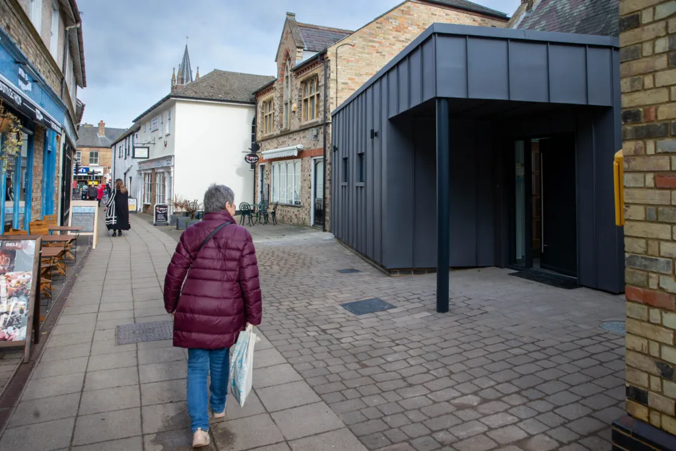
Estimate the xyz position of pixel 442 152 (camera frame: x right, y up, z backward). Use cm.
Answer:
(145, 102, -666)

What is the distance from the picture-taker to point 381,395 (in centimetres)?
394

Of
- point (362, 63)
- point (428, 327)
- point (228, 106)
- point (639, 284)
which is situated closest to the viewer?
point (639, 284)

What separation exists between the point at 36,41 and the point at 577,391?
10679 millimetres

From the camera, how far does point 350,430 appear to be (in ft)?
11.1

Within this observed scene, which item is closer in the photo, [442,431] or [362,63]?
[442,431]

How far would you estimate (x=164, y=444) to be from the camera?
3.17 metres

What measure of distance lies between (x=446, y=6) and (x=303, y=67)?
572 cm

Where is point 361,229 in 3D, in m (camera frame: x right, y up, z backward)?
(0.54, -0.09, -11.02)

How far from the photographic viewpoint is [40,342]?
16.8 ft

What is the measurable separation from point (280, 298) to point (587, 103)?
17.7 ft

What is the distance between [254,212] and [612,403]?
19540 millimetres

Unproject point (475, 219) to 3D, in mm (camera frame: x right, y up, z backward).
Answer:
(2650, 114, -9242)

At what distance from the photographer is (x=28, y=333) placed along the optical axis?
4.47m

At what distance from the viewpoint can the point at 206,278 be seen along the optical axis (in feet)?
10.3

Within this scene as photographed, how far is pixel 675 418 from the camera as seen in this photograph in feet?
8.30

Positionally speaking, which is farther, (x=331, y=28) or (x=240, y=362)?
(x=331, y=28)

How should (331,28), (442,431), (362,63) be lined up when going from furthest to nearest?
(331,28) > (362,63) > (442,431)

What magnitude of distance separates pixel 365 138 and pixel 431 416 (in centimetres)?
792

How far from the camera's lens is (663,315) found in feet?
8.54

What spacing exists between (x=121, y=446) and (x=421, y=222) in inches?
269

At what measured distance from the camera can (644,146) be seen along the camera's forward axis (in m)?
2.73

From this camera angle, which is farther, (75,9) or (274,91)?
(274,91)
